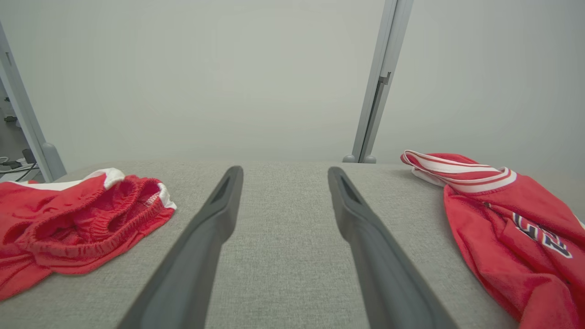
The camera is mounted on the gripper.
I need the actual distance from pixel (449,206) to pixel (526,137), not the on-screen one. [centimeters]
72.1
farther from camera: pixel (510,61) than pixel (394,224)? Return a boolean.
True
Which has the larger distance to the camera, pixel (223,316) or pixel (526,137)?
pixel (526,137)
